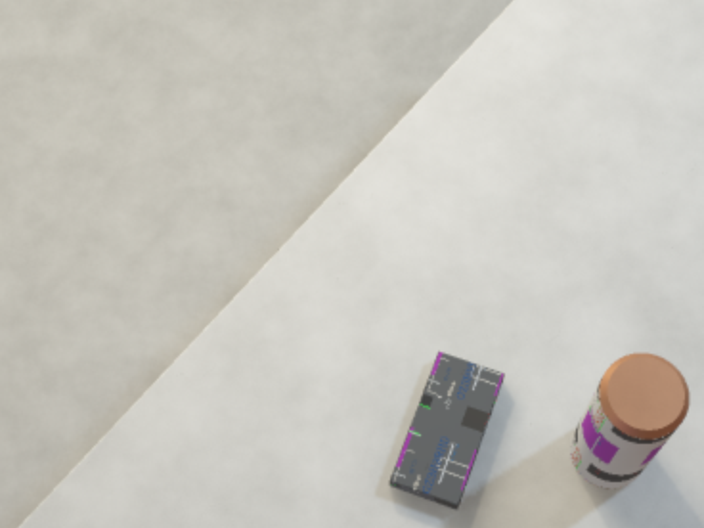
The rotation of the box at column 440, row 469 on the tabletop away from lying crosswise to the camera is 69°.
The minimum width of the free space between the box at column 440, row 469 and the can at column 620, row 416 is 58 mm.
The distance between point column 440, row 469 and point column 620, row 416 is 155 mm.
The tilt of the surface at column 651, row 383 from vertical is 90°.
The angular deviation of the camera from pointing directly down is 25°.
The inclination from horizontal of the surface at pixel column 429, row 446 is 0°.
